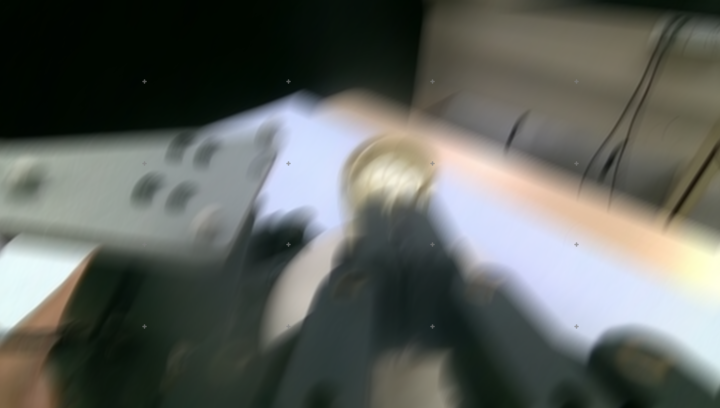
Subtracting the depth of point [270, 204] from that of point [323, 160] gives 0.06 m.
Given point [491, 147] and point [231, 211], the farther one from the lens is point [491, 147].
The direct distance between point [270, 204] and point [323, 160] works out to 0.09 m.
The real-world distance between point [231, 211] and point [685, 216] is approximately 1.62 m.
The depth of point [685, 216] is 1.24 m.
